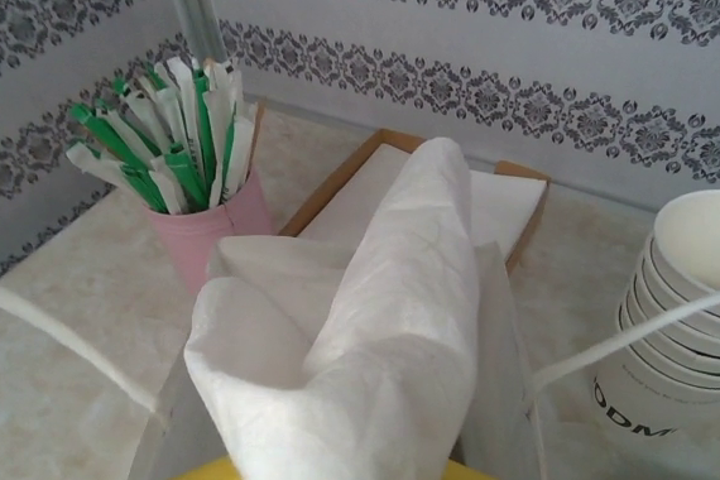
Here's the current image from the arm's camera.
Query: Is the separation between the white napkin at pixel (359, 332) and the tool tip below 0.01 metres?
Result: no
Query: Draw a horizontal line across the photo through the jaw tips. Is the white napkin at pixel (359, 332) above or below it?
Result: above
